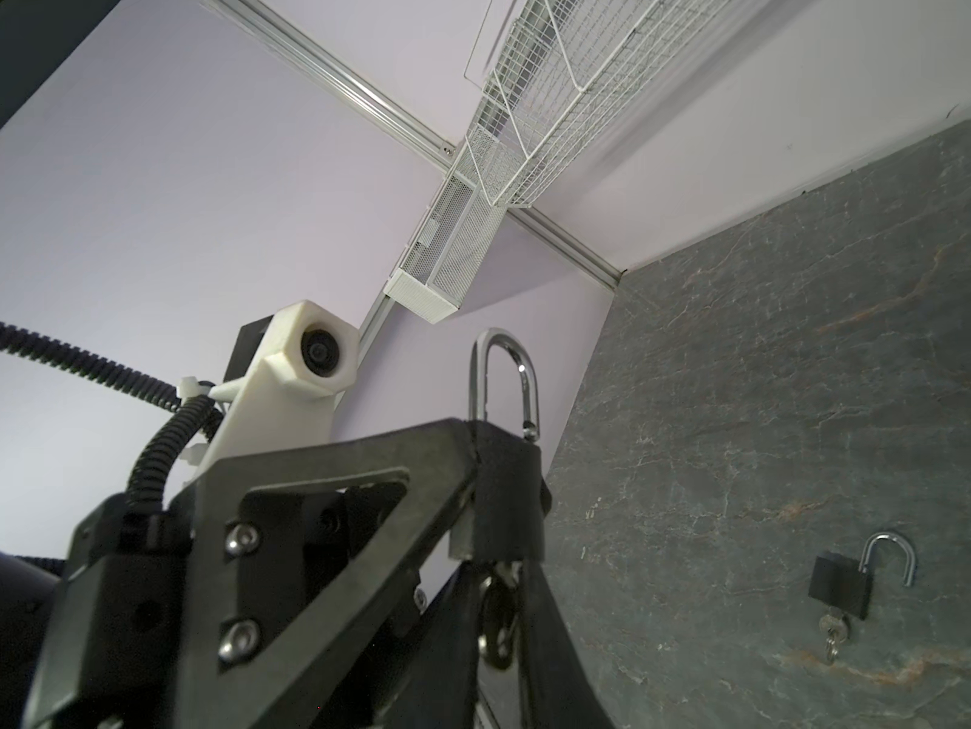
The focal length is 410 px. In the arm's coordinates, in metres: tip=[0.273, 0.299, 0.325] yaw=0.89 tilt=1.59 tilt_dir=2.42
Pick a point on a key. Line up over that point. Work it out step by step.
Key: pixel (501, 576)
Going straight down, the gripper lands at: (492, 584)
Error right in the image ~ 0.005 m
Error up in the image ~ -0.003 m
Image right, in the arm's axes = (cos(yaw), sin(yaw)) = (cos(0.89), sin(0.89)) = (0.629, 0.777)
Image up, in the arm's axes = (-sin(yaw), cos(yaw)) = (-0.777, 0.629)
Move = error right * image right + error up * image up = 0.005 * (0.629, 0.777) + (-0.003) * (-0.777, 0.629) = (0.005, 0.002) m
Goal = tip + move = (0.273, 0.299) + (0.005, 0.002) = (0.278, 0.301) m
Distance to move = sqrt(0.005**2 + 0.002**2) = 0.005 m
Lined up already (within 0.02 m)? 0.005 < 0.02, so yes
